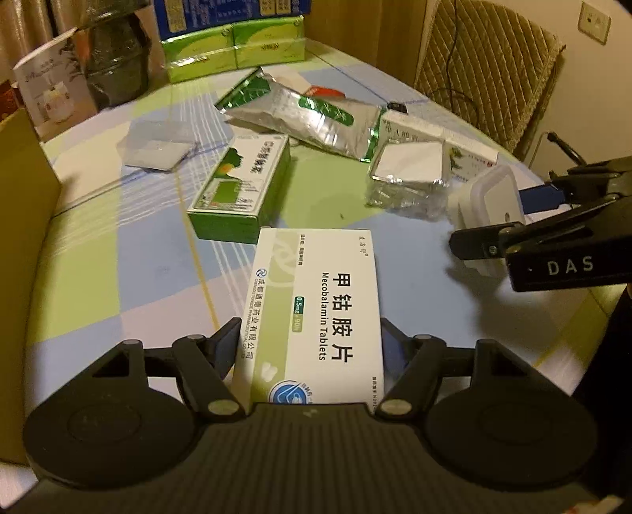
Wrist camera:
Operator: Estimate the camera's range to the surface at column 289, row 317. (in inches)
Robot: 5 inches
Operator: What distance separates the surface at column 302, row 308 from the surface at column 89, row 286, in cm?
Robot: 19 centimeters
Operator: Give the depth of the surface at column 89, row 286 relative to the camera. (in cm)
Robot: 19 centimeters
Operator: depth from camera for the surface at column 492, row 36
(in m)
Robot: 0.51 meters
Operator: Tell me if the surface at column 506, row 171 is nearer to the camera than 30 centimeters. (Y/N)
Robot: Y
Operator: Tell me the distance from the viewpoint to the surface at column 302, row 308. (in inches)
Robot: 5 inches
